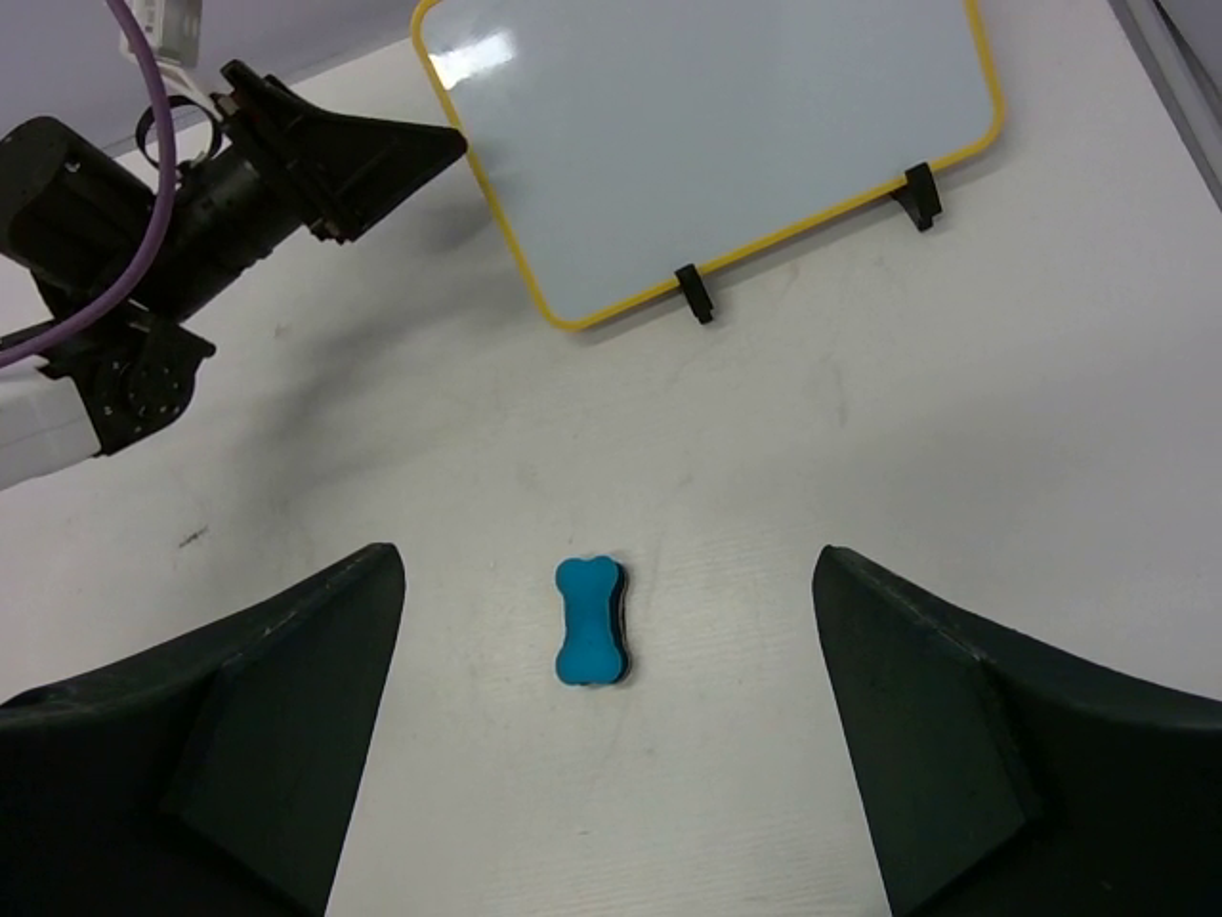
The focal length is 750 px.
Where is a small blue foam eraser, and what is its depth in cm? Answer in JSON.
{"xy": [592, 658], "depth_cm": 42.3}
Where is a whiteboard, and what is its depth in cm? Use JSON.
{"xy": [652, 138], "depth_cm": 44.6}
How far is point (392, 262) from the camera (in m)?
0.580
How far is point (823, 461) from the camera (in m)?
0.437
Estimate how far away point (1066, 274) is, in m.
0.428
